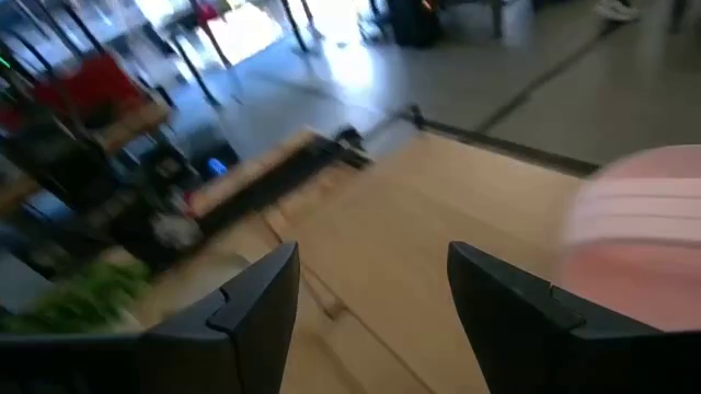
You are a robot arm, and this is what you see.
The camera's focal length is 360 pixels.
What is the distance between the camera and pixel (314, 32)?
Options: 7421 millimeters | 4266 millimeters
4266 millimeters
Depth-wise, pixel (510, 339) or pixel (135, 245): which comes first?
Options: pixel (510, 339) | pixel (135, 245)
pixel (510, 339)
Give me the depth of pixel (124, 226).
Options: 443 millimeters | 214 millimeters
443 millimeters
